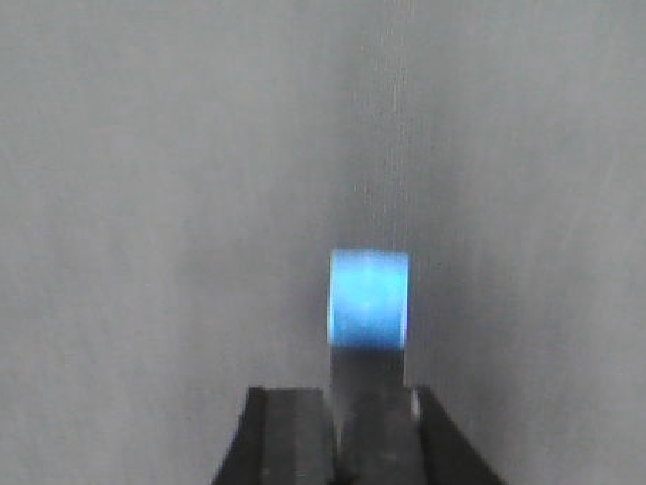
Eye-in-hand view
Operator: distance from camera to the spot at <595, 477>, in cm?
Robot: About 30 centimetres.
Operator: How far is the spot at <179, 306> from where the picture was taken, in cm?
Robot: About 32 centimetres.
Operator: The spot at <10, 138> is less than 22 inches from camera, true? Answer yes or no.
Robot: Yes.
